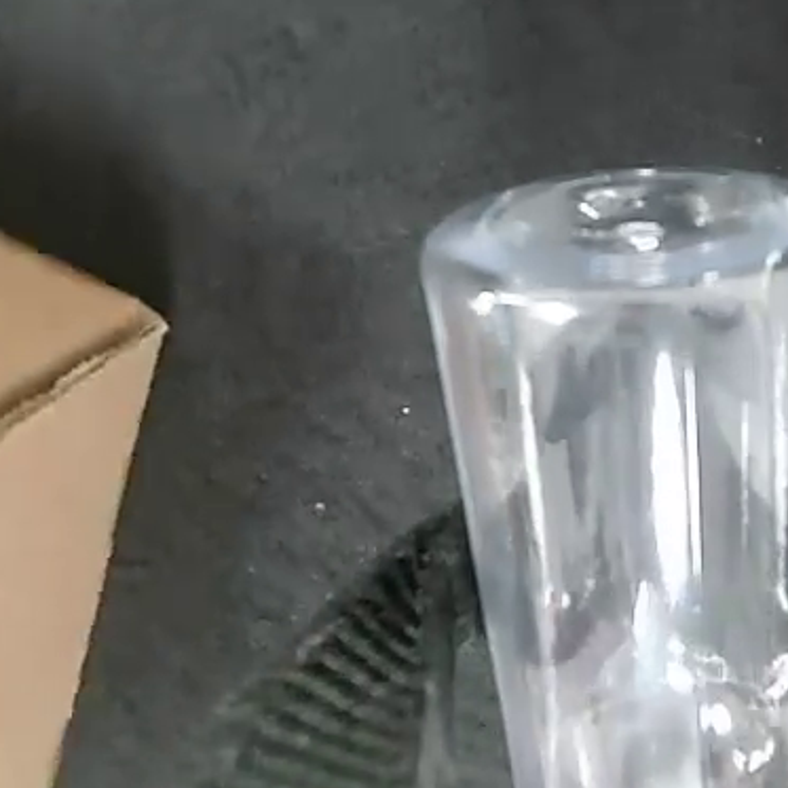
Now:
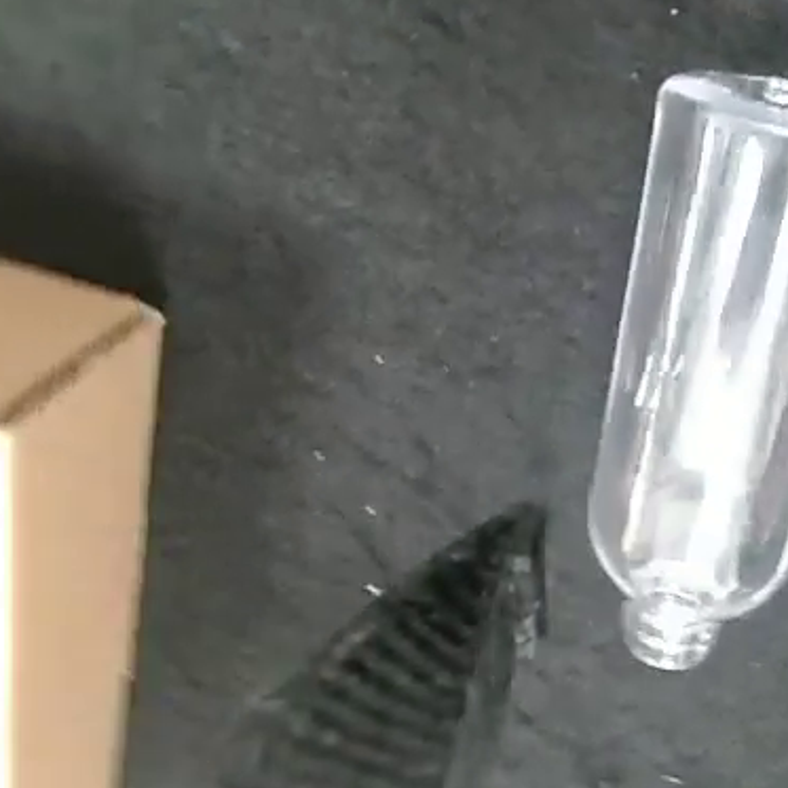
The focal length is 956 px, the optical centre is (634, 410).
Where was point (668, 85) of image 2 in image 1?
moved
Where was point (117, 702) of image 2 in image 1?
[39, 744]
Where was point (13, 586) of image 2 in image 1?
out of view
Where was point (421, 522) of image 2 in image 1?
hidden
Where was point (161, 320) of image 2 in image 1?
[163, 328]
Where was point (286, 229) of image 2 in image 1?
[322, 246]
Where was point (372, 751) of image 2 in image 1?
on the gripper
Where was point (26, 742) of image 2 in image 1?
out of view
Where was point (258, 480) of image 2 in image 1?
[241, 520]
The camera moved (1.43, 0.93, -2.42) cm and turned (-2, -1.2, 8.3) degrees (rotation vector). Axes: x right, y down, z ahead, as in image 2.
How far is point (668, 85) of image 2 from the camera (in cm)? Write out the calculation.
In image 1: it moved, so can't triangulate
Depth ≈ 15.8 cm
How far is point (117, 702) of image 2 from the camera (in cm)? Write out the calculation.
In image 1: (39, 744)
Lens distortion: small
Corrected for the turn = (39, 744) rotated by (2, 1.2, -8.3) degrees = (124, 782)
Disparity in y = 782 - 702 = 80 px
Pixels from centre = 782 - 410 = 372 px
Depth = (focal length × move down - pixels from centre × move ahead) / disparity = (956 × 0.93 - 372 × (-2.42)) / 80 = (889.08 - (-900.24)) / 80 = 1789.32 / 80 = 22.4 cm
